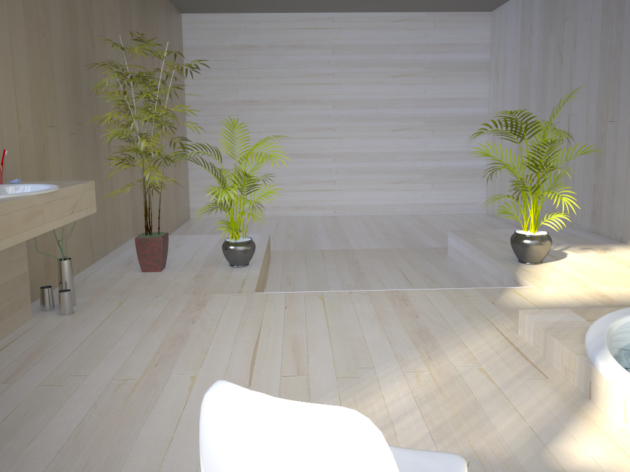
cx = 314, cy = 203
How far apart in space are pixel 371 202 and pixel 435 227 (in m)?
1.39

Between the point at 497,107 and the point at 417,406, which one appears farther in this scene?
the point at 497,107

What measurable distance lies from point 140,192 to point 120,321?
9.56 feet

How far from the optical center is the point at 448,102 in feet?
27.0

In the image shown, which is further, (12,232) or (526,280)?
(526,280)

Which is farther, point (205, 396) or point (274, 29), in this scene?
point (274, 29)

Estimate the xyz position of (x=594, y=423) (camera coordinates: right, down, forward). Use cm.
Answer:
(98, 77, 190)

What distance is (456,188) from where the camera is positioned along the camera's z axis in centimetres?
840

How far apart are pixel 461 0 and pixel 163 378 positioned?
22.0 feet

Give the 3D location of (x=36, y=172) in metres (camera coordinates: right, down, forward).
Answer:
(-1.76, -0.20, 3.43)

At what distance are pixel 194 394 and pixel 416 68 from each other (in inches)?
272

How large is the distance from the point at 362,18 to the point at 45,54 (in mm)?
5375

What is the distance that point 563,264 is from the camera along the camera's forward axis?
13.5 feet

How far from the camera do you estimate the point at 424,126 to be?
27.1 ft

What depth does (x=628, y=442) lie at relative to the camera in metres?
1.79

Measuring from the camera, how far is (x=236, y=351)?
256 cm

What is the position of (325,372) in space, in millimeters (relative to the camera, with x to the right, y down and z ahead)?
(46, 724, 2335)

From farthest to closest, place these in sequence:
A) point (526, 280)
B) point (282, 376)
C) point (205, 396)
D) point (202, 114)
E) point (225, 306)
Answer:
1. point (202, 114)
2. point (526, 280)
3. point (225, 306)
4. point (282, 376)
5. point (205, 396)

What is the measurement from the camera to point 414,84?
817 cm

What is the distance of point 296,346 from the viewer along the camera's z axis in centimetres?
262

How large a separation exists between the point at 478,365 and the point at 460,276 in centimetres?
249

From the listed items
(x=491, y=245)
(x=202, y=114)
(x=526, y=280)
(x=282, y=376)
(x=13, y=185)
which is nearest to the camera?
(x=282, y=376)

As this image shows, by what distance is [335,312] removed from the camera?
310cm
